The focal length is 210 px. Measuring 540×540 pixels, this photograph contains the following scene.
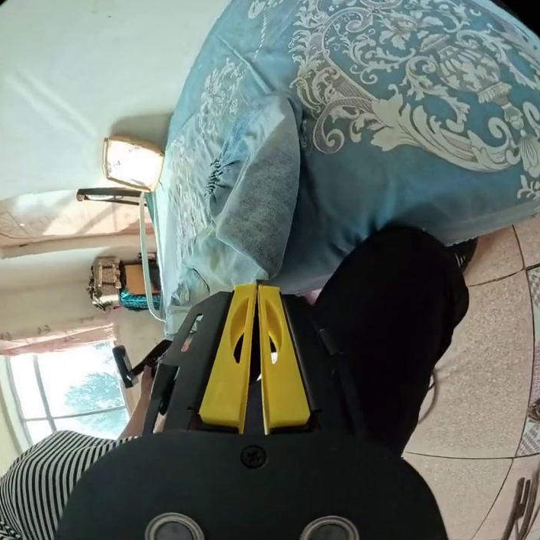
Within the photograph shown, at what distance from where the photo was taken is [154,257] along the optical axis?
94.84 inches

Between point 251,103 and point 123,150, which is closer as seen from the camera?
point 251,103

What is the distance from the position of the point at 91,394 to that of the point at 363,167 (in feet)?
13.00

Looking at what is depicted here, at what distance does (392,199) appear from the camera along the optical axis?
190 mm

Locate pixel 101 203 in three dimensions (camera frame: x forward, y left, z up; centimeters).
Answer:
(139.4, 136.9, 58.8)

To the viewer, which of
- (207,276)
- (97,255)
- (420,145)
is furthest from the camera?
(97,255)

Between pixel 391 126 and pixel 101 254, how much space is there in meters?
2.79

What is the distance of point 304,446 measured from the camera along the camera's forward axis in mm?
43

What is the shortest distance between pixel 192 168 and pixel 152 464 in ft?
2.51

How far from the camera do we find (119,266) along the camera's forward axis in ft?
7.30

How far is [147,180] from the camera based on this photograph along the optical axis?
1146 mm

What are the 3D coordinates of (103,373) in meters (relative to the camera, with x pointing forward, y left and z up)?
(2.348, 2.489, -1.501)

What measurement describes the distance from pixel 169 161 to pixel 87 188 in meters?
0.82

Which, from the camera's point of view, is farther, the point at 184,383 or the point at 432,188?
the point at 432,188

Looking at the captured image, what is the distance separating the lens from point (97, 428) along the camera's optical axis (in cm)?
207.0

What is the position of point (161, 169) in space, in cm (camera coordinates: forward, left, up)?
(104.6, 59.4, 58.0)

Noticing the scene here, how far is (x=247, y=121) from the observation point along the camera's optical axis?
14.83 inches

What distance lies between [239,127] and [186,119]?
0.48 metres

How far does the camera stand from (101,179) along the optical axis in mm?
1110

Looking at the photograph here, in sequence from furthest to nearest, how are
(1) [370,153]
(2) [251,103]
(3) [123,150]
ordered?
(3) [123,150] → (2) [251,103] → (1) [370,153]

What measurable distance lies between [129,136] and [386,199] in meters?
1.30

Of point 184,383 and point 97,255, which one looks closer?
point 184,383

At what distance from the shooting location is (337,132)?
21.9cm
